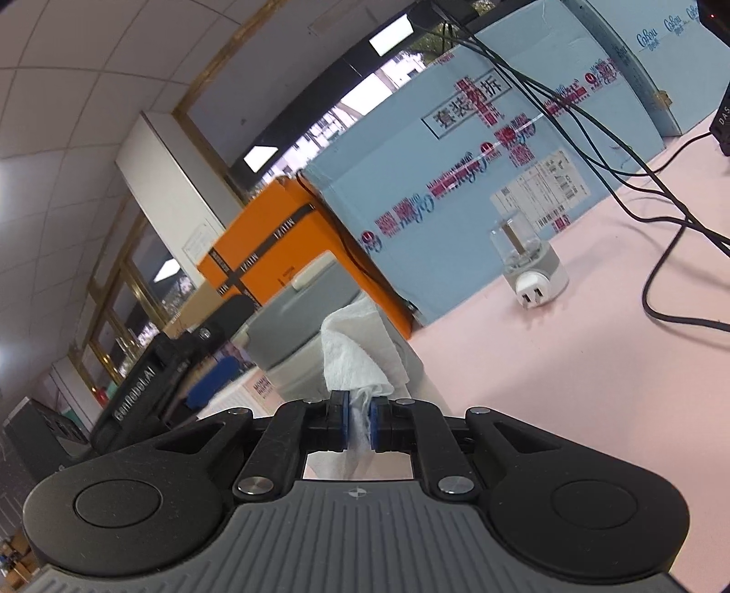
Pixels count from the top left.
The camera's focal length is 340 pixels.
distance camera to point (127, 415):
129mm
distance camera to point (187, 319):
665mm
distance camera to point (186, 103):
2105mm
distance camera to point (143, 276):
3391mm
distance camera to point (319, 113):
3387mm
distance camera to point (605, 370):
164mm
